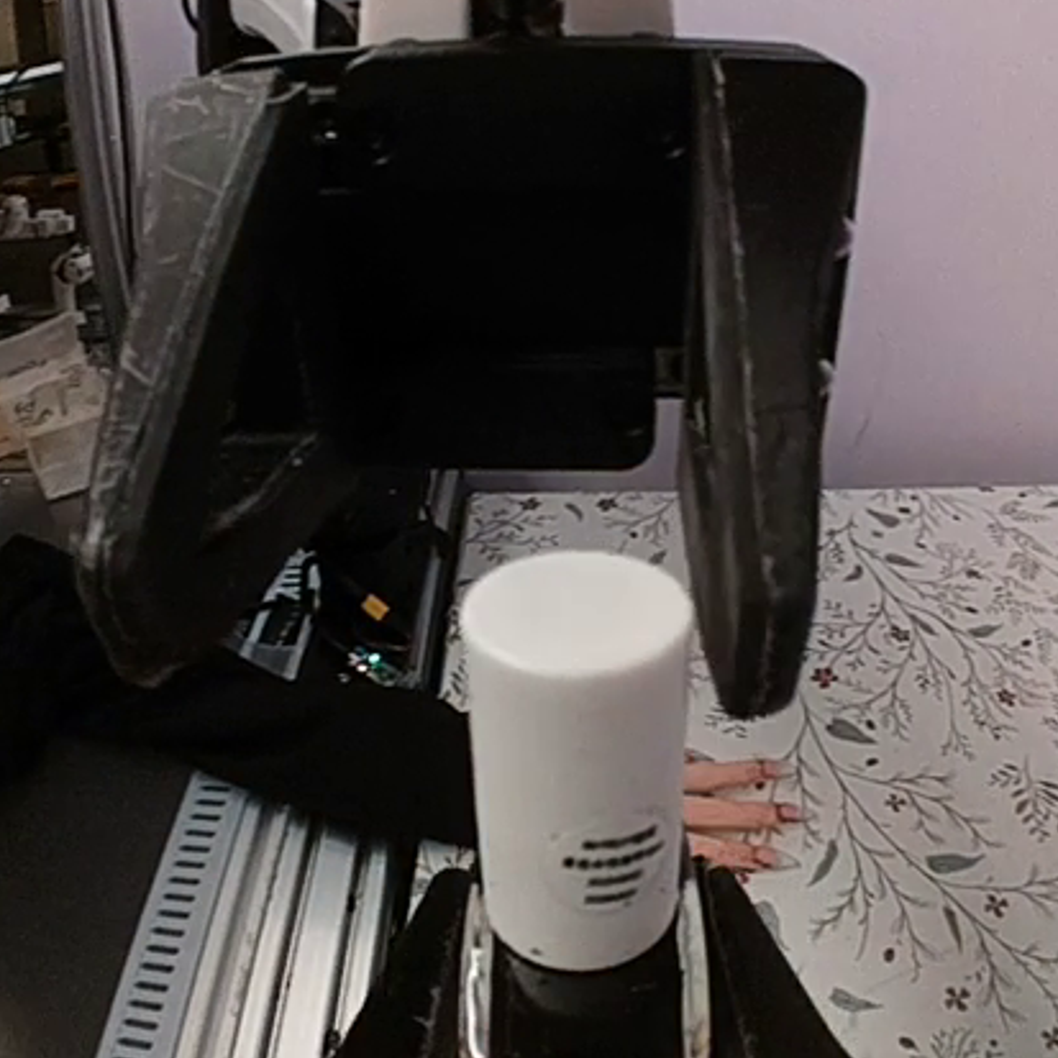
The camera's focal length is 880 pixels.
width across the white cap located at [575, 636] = 1.4 cm
